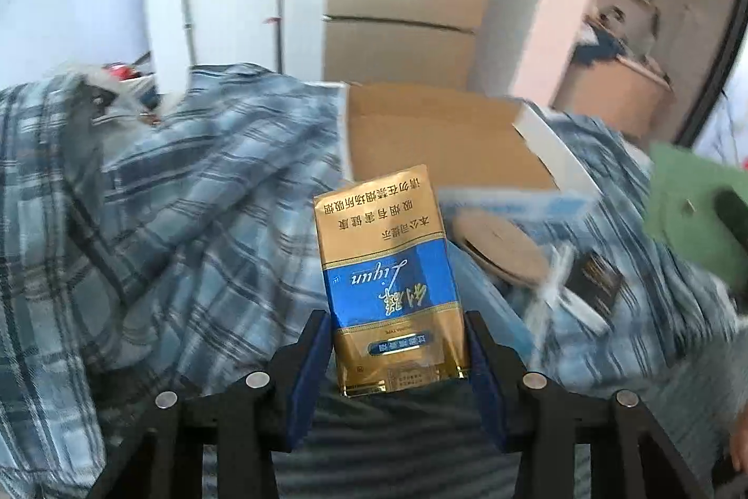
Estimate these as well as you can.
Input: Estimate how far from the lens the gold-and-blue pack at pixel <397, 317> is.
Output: I'd estimate 11.0 centimetres.
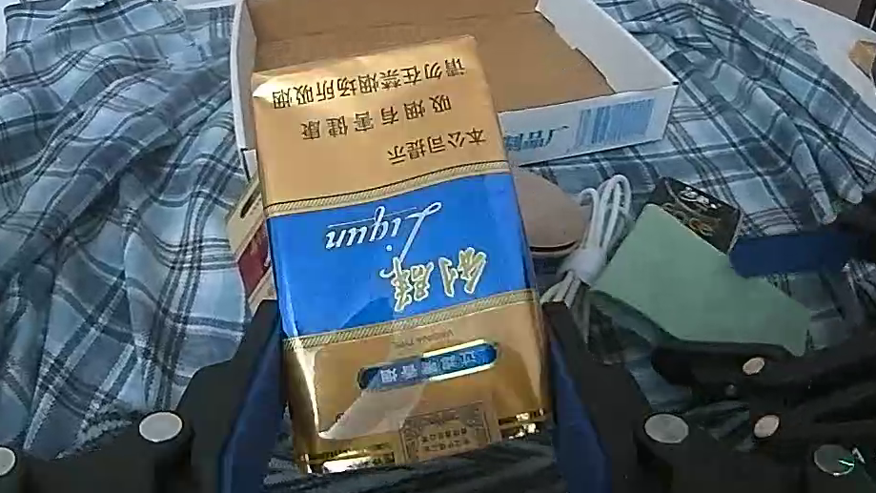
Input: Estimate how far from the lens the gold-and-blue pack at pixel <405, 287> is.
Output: I'd estimate 10.8 centimetres.
